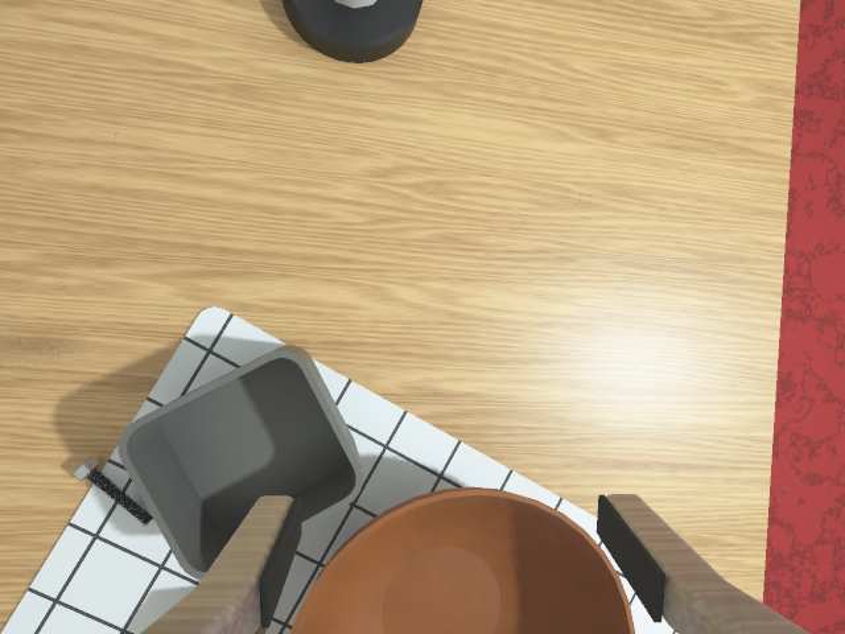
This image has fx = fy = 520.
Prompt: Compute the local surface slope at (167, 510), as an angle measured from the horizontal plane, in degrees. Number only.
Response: 89

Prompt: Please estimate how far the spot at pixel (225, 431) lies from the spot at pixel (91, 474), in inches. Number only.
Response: 3.0

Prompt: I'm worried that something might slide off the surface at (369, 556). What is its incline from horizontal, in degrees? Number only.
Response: 40

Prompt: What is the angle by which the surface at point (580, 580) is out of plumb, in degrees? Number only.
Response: 31

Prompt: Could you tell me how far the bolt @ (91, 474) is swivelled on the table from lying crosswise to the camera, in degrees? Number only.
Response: 44

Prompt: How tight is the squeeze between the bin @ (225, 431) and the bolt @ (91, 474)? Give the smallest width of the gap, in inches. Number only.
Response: 0.9

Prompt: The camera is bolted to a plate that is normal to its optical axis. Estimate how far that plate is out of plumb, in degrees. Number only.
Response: 80

